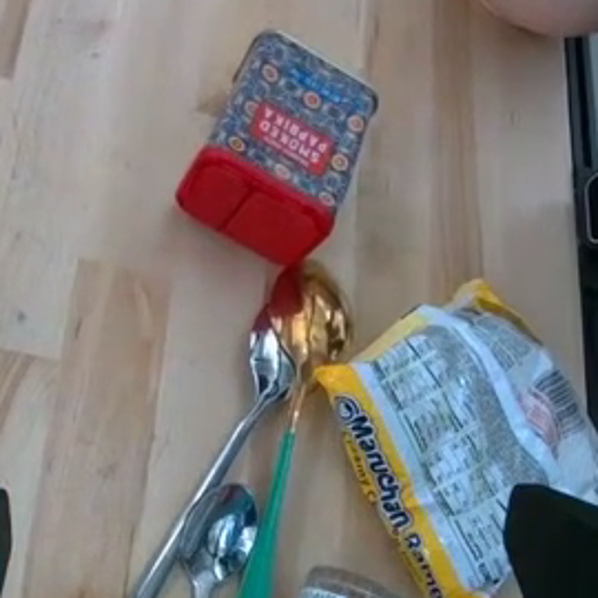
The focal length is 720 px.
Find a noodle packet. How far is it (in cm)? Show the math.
Pixel: (457, 406)
Opposite edges: (380, 512), (573, 391)
Span in the image = √((573 - 380)² + (512 - 391)²) = 228 px
Actual span ≈ 10.4 cm
Depth = focal length × actual span / span in the image = 720 × 10.4 / 228 = 32.8 cm
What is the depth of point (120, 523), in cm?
28.9
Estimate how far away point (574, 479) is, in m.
0.30
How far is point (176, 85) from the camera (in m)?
0.35
